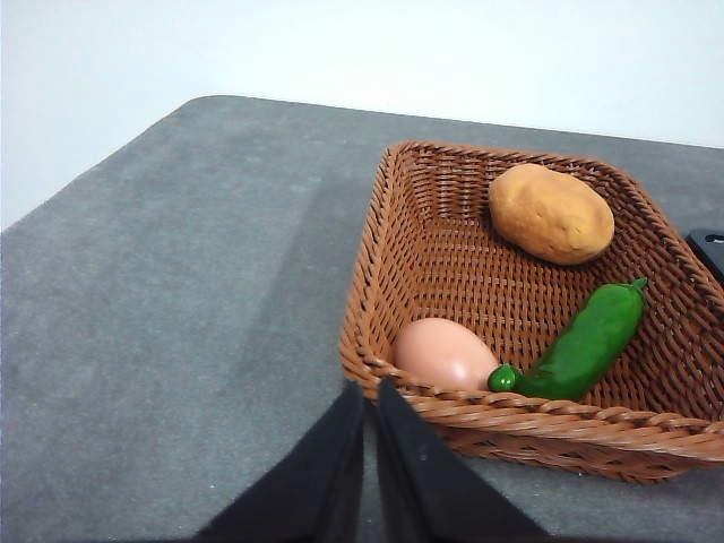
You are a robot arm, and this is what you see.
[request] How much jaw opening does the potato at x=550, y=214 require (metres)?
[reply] 0.063 metres.
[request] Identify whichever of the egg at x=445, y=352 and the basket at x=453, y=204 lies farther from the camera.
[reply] The basket.
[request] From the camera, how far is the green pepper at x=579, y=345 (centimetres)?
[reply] 26.7 centimetres.
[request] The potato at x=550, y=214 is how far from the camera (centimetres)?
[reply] 35.1 centimetres.
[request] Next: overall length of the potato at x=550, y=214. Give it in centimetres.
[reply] 9.3 centimetres.
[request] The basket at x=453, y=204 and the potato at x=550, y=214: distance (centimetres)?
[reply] 10.0 centimetres.
